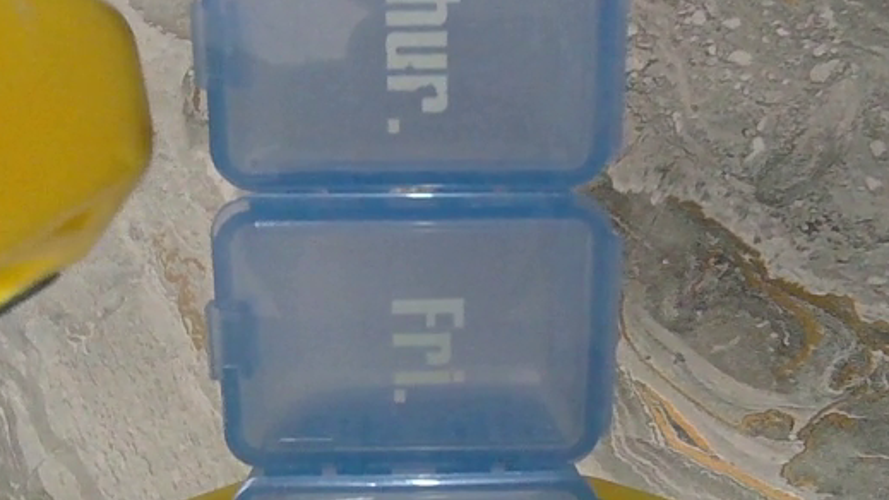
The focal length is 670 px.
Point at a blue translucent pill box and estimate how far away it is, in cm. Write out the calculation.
Location: (411, 36)
Edge pixels: (214, 273), (617, 273)
Size in pixels = 617 − 214 = 403 px
Actual size ≈ 3.9 cm
Depth = focal length × actual size / size in pixels = 670 × 3.9 / 403 = 6.5 cm
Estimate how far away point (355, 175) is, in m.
0.06
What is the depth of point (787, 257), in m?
0.14
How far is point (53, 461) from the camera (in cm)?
28.5
